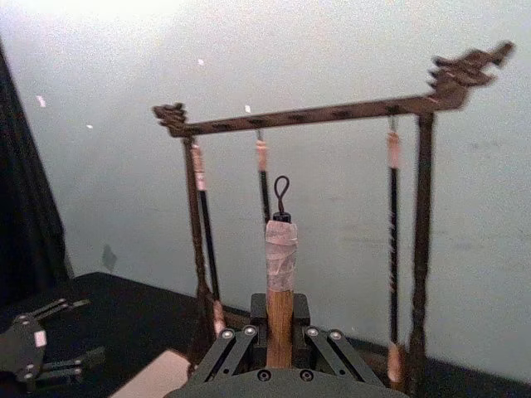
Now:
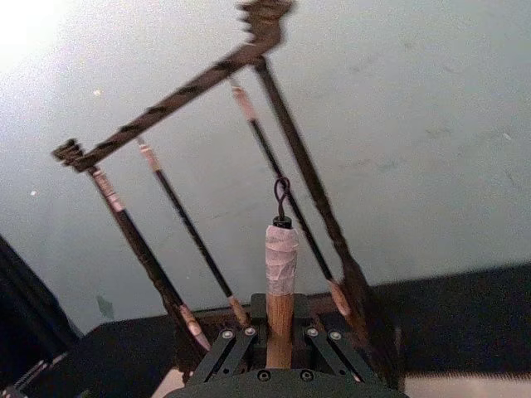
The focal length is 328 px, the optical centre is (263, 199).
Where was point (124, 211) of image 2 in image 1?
[204, 191]
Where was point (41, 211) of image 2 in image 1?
[89, 145]
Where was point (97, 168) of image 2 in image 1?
[195, 141]
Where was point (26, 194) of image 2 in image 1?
[83, 124]
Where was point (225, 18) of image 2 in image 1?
[365, 47]
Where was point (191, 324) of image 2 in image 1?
[218, 322]
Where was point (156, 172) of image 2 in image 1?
[261, 172]
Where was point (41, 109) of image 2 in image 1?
[137, 54]
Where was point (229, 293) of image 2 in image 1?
hidden
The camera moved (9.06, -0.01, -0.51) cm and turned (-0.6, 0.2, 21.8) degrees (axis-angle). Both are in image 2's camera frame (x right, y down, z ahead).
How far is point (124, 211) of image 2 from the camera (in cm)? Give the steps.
Match in image 1: (204, 191)
Lens distortion: small
With the camera's turn undone = (204, 191) rotated by (0.6, -0.2, -21.8) degrees = (203, 210)
Parallax in x = 203 - 124 = 79 px
Pixels from centre = 203 - 263 = -60 px
Depth = (focal length * move right - pixels from centre * move ahead) / parallax = (328 * 9.06 - (-60) * (-0.51)) / 79 = (2971.68 - 30.6) / 79 = 2941.08 / 79 = 37.2 cm
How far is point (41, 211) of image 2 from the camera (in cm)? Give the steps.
Match in image 1: (89, 145)
Lens distortion: small
With the camera's turn undone = (89, 145) rotated by (0.6, -0.2, -21.8) degrees = (79, 210)
Parallax in x = 79 - 41 = 38 px
Pixels from centre = 79 - 263 = -184 px
Depth = (focal length * move right - pixels from centre * move ahead) / parallax = (328 * 9.06 - (-184) * (-0.51)) / 38 = (2971.68 - 93.84) / 38 = 2877.84 / 38 = 75.7 cm
